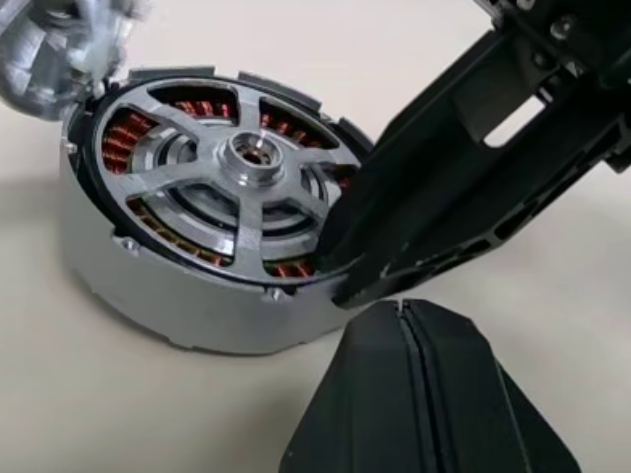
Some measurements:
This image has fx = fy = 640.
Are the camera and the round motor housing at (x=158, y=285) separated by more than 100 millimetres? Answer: Yep.
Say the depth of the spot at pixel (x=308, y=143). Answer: Roughly 196 millimetres.
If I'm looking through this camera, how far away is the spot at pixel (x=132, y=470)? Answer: Roughly 119 millimetres.
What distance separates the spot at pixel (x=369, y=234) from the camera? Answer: Roughly 153 millimetres.
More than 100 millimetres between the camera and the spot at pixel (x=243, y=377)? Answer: Yep.
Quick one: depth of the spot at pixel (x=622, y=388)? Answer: Roughly 169 millimetres.
